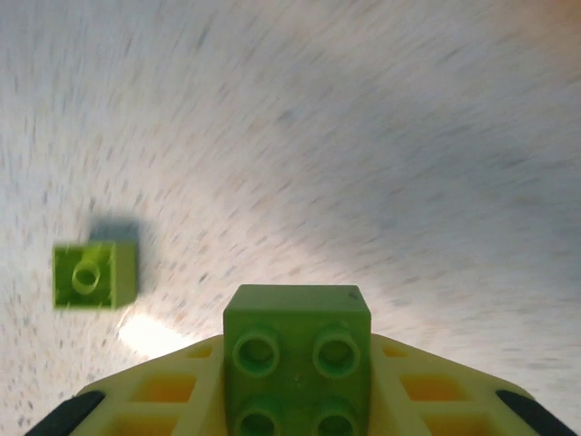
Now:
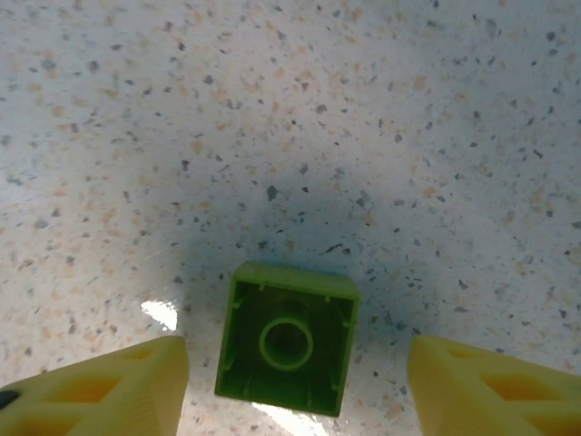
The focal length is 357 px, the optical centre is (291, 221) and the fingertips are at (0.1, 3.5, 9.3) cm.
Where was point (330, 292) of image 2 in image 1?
[99, 248]
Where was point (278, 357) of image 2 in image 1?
[84, 287]
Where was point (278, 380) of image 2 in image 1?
[86, 300]
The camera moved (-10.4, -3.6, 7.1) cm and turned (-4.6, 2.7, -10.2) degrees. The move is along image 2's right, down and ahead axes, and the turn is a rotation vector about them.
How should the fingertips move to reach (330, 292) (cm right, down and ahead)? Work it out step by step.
Same point in image 1: (99, 248)
Lens distortion: small
With the camera's turn undone = (99, 248) rotated by (4.6, -2.7, 10.2) degrees = (77, 183)
Shift in x = 77 - 330 = -253 px
Pixels from centre = 77 - 291 = -214 px
Depth = (focal length * move right - pixels from centre * move ahead) / shift = (357 * (-10.4) - (-214) * 7.1) / (-253) = (-3712.8 - (-1519.4)) / (-253) = -2193.4 / (-253) = 8.7 cm
Right of the camera = (x - centre x) * depth / focal length = (330 - 291) * 8.7 / 357 = 1.0 cm
Down from the camera = (y - centre y) * depth / focal length = (292 - 221) * 8.7 / 357 = 1.7 cm
From the fingertips = (right, down, depth) - fingertips = (1.0, 1.7, 8.7) - (0.1, 3.5, 9.3) = (0.9, -1.8, -0.6) cm
Is that point where the fingertips would close? no
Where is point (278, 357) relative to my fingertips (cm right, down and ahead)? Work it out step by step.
Same point in image 1: (84, 287)
Lens distortion: small
With the camera's turn undone = (84, 287) rotated by (4.6, -2.7, 10.2) degrees = (56, 220)
Shift in x = 56 - 278 = -222 px
Pixels from centre = 56 - 291 = -235 px
Depth = (focal length * move right - pixels from centre * move ahead) / shift = (357 * (-10.4) - (-235) * 7.1) / (-222) = (-3712.8 - (-1668.5)) / (-222) = -2044.3 / (-222) = 9.2 cm
Right of the camera = (x - centre x) * depth / focal length = (278 - 291) * 9.2 / 357 = -0.3 cm
Down from the camera = (y - centre y) * depth / focal length = (357 - 221) * 9.2 / 357 = 3.5 cm
From the fingertips = (right, down, depth) - fingertips = (-0.3, 3.5, 9.2) - (0.1, 3.5, 9.3) = (-0.4, 0.0, -0.1) cm
Is that point where the fingertips would close? yes
